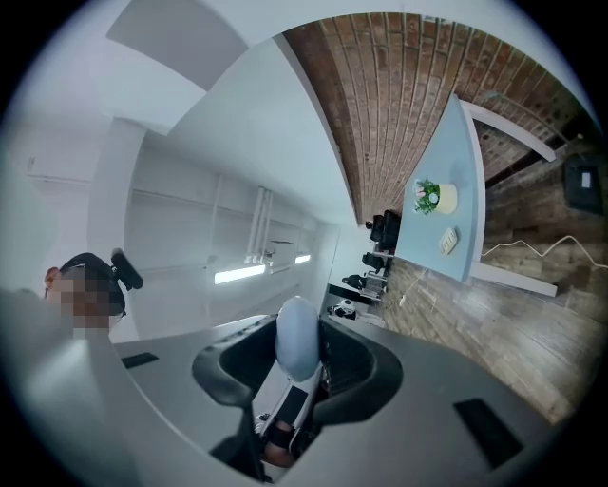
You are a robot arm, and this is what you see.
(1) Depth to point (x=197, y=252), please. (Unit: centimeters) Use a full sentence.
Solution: Point (x=197, y=252) sits 180.4 cm from the camera.
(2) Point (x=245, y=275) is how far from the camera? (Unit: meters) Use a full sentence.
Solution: In camera coordinates, point (x=245, y=275) has a depth of 2.363 m.
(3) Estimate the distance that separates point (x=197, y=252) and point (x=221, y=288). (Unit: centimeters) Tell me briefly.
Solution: Straight-line distance, point (x=197, y=252) to point (x=221, y=288): 108.0 cm.
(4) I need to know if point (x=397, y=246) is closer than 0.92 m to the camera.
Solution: Nope.
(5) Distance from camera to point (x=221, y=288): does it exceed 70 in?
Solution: Yep.
